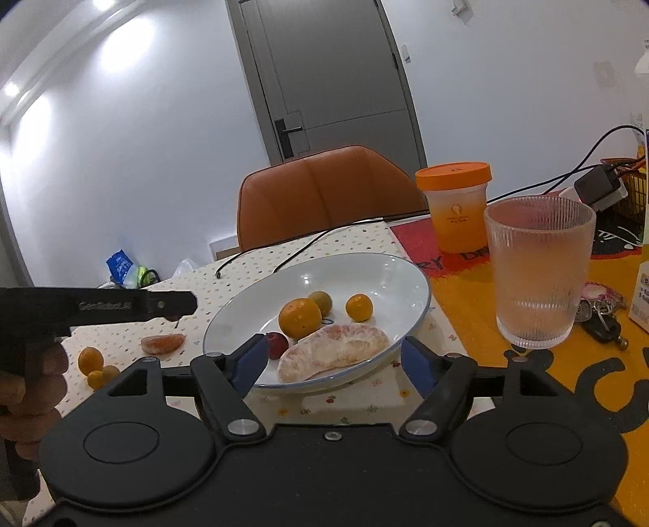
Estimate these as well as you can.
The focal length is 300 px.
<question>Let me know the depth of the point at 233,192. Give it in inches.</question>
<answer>approx. 67.5 inches</answer>
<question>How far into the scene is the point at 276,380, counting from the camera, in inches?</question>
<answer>approx. 9.0 inches</answer>
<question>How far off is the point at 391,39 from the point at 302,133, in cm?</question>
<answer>approx. 80.7 centimetres</answer>
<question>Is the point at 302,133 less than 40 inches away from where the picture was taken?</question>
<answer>no</answer>
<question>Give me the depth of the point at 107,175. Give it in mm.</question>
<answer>approx. 1588 millimetres</answer>
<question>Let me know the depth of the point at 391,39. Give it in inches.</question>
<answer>approx. 54.6 inches</answer>
